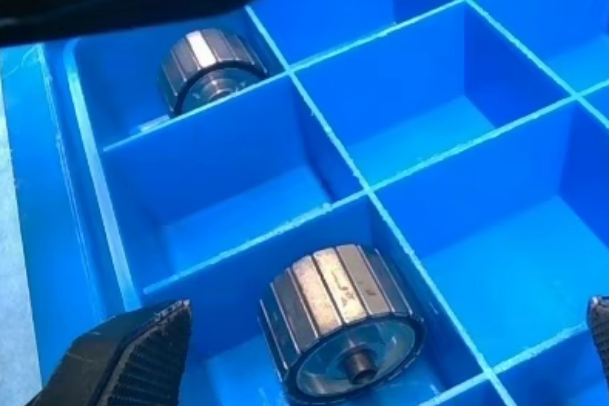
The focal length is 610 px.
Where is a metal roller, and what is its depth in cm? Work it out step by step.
Pixel: (344, 328)
Opposite edges: (272, 348), (409, 293)
Size in pixels = √((409 − 272)² + (348 − 293)²) = 148 px
Actual size ≈ 3.2 cm
Depth = focal length × actual size / size in pixels = 610 × 3.2 / 148 = 13.2 cm
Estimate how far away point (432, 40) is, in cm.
17.7
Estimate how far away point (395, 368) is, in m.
0.144
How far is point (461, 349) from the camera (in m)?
0.119
